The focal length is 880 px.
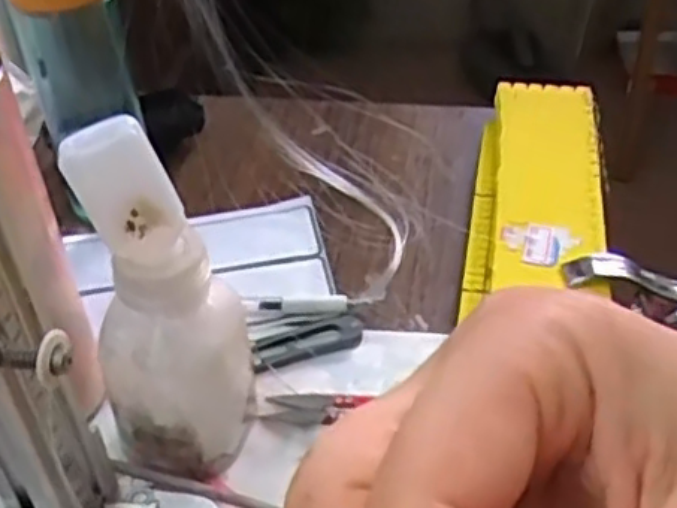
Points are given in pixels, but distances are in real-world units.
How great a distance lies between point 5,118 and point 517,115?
36.6cm

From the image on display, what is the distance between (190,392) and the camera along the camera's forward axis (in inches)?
15.48

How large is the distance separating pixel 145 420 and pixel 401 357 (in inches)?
5.81

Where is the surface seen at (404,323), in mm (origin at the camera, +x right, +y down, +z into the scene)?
(38, 40, 498)

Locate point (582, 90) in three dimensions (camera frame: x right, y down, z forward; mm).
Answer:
(174, -117, 621)

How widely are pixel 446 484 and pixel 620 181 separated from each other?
5.499 feet

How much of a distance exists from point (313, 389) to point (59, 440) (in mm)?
157

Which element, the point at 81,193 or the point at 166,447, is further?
the point at 166,447

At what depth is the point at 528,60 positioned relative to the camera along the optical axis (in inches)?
71.58

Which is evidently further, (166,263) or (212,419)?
(212,419)

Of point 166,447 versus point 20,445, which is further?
point 166,447

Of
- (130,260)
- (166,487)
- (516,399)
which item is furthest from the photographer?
(166,487)

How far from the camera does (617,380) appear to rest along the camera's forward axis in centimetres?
14.6

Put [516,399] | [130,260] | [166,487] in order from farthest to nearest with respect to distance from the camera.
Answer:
[166,487]
[130,260]
[516,399]

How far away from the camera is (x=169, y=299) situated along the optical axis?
36.7 cm

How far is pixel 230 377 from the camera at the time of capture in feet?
1.355

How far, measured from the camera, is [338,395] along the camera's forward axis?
0.456 meters

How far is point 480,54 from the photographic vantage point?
1.679 metres

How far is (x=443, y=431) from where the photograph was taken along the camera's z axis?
0.136 m

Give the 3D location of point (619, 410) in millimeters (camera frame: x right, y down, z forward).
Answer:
(47, 26, 145)

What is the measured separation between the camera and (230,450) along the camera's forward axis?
42.5 cm

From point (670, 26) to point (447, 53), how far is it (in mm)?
699
